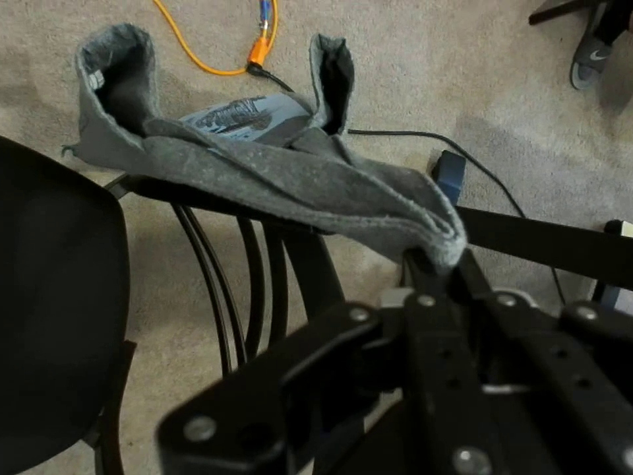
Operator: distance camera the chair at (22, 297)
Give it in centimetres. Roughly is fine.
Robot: 59 centimetres from the camera.
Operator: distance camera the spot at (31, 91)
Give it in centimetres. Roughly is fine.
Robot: 96 centimetres from the camera.
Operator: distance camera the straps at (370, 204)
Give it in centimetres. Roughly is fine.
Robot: 17 centimetres from the camera.
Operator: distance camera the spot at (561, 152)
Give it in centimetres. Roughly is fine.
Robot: 145 centimetres from the camera.
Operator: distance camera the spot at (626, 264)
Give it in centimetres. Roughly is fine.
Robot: 72 centimetres from the camera.
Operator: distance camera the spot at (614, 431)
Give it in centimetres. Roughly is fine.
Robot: 7 centimetres from the camera.
